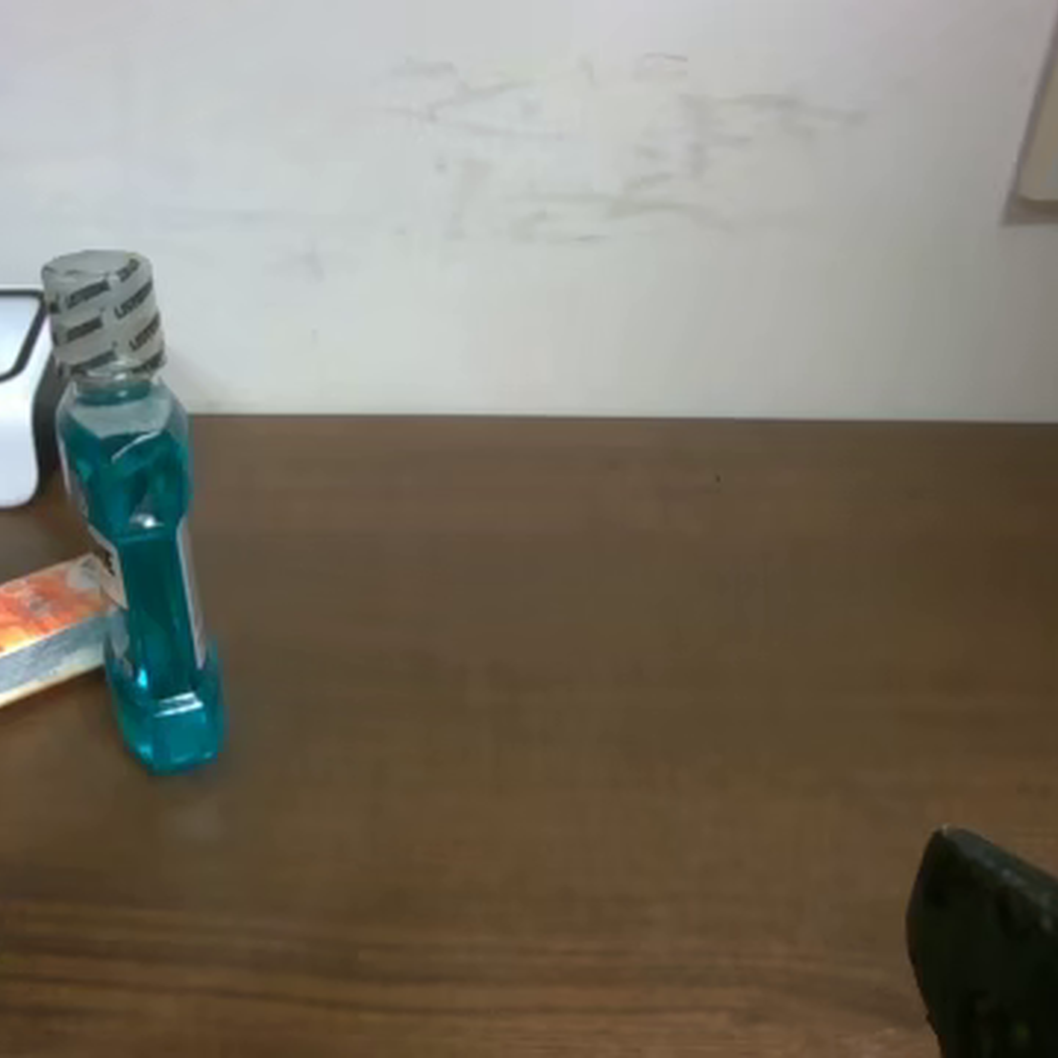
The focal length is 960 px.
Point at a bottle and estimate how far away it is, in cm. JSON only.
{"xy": [121, 424], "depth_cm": 27.8}
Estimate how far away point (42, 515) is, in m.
0.51
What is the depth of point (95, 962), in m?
0.28
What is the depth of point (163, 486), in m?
0.29
